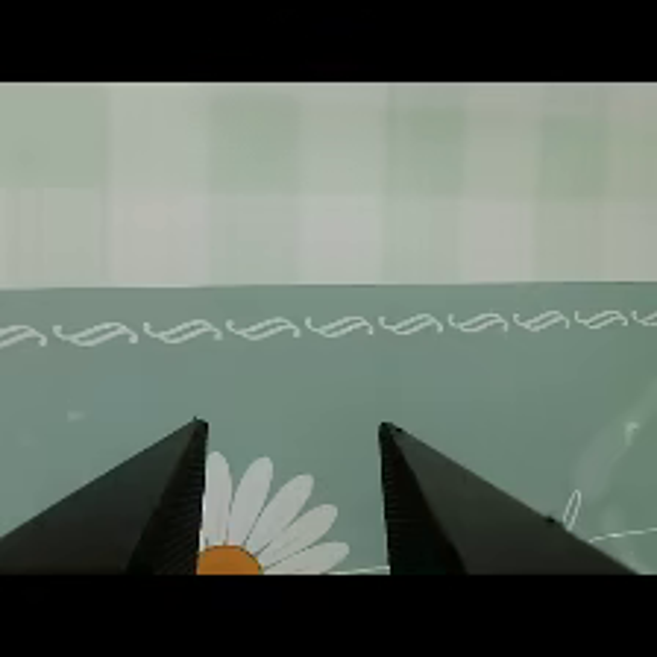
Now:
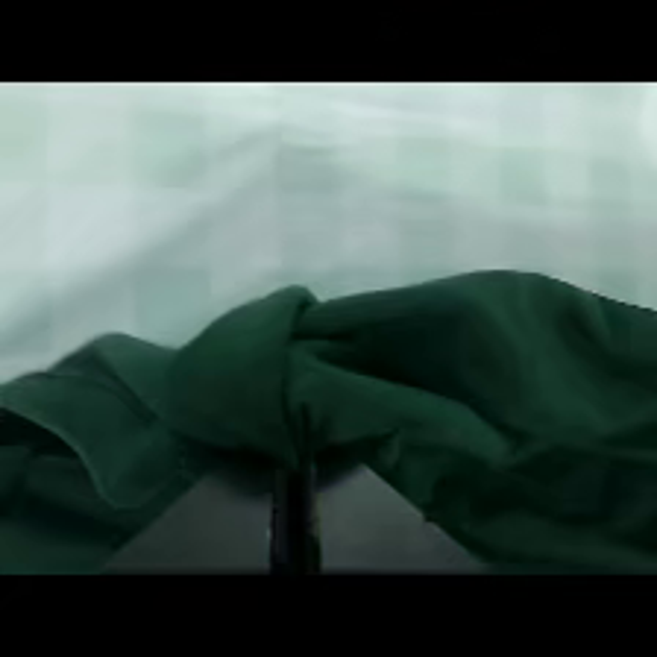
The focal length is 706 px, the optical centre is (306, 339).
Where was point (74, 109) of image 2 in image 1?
out of view
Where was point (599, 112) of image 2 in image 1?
out of view
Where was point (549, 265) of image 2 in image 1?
out of view
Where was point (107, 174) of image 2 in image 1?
out of view
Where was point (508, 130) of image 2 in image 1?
out of view
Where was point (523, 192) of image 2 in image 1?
out of view
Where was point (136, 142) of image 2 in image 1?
out of view
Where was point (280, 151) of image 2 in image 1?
out of view
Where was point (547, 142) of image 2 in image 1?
out of view
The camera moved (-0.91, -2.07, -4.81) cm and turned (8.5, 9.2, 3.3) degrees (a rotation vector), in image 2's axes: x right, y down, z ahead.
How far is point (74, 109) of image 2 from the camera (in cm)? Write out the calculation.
Same point in image 1: out of view, so can't triangulate
Depth by eye: about 33.3 cm
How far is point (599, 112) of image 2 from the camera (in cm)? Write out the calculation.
Same point in image 1: out of view, so can't triangulate
Depth by eye: about 48.7 cm
